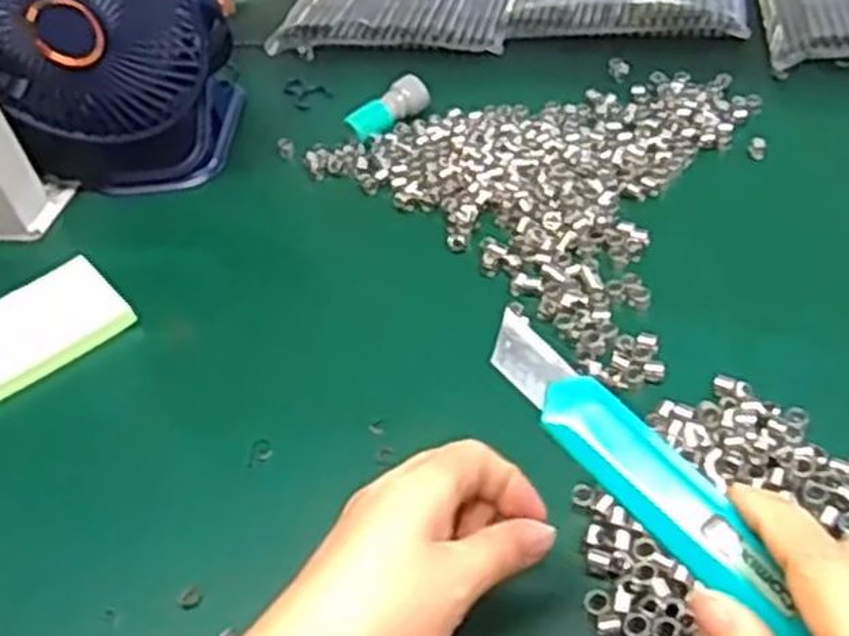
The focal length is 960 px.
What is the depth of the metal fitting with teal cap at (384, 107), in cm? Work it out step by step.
Edges: (355, 135), (425, 84)
Physical span ~ 5.8 cm
Apparent span = sqrt((425 - 355)**2 + (135 - 84)**2) = 87 px
Distance from the camera = focal length * physical span / apparent span = 960 * 5.8 / 87 = 64.0 cm
